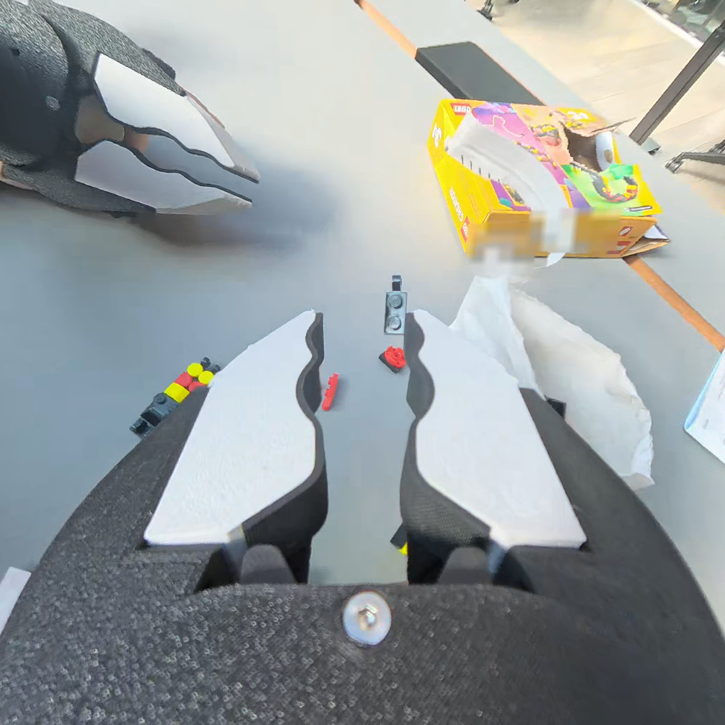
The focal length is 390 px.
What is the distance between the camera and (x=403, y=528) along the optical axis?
21.3 centimetres

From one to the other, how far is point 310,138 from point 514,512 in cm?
36.7

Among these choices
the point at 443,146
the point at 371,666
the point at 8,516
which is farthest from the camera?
the point at 443,146

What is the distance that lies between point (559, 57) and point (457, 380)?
2904mm

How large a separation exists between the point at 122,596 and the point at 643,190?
1.356 feet

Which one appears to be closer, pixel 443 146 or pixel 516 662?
pixel 516 662

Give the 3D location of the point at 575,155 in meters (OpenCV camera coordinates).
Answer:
(0.195, -0.190, 0.347)

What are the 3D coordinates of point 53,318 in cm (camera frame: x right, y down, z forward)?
(-18.1, -2.6, 23.2)

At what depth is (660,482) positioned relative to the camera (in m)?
0.256

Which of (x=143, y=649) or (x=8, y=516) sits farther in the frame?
(x=8, y=516)

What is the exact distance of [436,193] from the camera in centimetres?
34.5

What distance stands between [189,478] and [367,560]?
0.160 metres

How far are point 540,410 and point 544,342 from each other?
5.06 inches

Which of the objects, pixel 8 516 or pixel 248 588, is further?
pixel 8 516

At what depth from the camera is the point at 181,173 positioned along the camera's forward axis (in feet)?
0.735

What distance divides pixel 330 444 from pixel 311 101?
0.334m

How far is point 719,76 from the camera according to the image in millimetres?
2446

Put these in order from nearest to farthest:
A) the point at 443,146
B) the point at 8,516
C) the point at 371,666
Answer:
the point at 371,666
the point at 8,516
the point at 443,146

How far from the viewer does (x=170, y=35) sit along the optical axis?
37.6cm

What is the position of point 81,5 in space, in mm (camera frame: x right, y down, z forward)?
(-274, -350, 371)

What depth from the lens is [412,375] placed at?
106mm

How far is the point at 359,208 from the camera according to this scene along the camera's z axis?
318 millimetres

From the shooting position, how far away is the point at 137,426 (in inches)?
8.08
